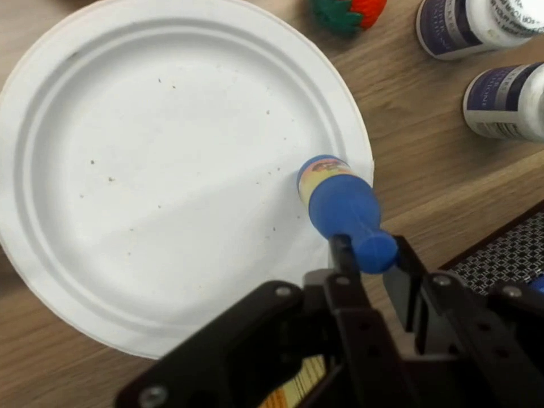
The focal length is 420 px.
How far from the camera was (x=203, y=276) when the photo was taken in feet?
0.910

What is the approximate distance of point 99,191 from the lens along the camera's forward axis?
25.7 cm

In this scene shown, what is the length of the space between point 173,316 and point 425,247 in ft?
0.602

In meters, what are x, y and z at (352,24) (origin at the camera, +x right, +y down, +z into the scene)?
(0.045, -0.099, 0.228)

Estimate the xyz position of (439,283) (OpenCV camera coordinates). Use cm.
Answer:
(5.1, 2.4, 12.3)

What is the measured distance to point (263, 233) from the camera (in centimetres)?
27.8

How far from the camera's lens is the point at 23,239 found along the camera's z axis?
24.1 cm

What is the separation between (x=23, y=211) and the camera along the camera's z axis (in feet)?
0.785

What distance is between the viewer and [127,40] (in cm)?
22.5

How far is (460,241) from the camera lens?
0.992 ft

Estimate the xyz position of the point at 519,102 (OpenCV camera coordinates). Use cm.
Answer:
(13.9, -5.7, 22.6)

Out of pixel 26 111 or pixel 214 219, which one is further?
pixel 214 219

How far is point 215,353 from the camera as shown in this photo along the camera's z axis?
95mm

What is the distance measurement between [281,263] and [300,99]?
0.108 metres

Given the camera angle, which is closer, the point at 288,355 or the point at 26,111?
the point at 288,355

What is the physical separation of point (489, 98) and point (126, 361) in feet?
0.956

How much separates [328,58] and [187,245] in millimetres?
149

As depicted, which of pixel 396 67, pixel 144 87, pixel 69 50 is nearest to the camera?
pixel 69 50

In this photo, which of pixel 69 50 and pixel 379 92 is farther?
pixel 379 92

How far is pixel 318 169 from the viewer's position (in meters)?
0.217

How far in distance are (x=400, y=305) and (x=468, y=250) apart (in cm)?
18.2

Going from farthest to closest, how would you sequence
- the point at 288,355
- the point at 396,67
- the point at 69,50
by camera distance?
the point at 396,67
the point at 69,50
the point at 288,355
